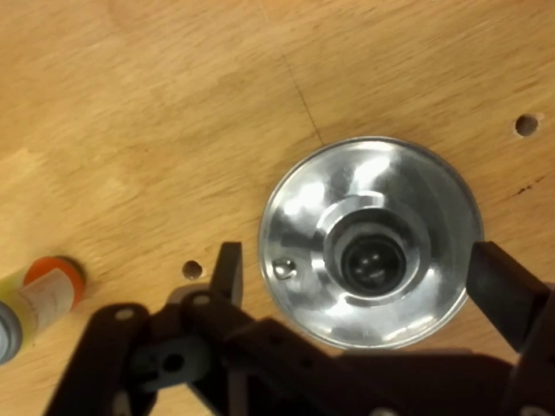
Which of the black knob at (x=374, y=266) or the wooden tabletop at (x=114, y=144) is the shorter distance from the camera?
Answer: It's the black knob.
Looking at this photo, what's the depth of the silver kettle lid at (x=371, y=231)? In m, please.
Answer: Estimated at 0.163 meters.
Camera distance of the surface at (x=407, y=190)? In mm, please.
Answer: It's about 172 millimeters away.
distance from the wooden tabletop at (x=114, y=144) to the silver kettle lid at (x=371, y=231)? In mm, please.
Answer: 118 millimeters or so.
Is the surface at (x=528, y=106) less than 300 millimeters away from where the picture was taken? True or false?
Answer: true
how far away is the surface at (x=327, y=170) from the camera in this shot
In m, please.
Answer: Roughly 0.175 meters from the viewpoint.
